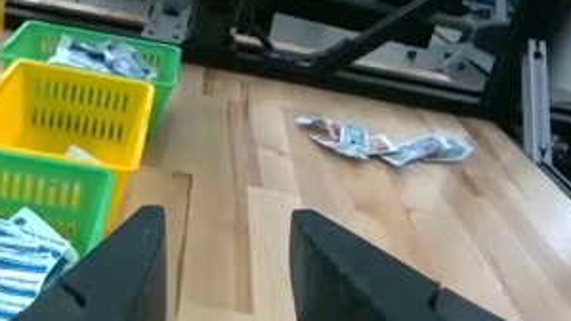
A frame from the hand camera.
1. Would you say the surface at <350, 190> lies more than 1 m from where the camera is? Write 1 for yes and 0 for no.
0
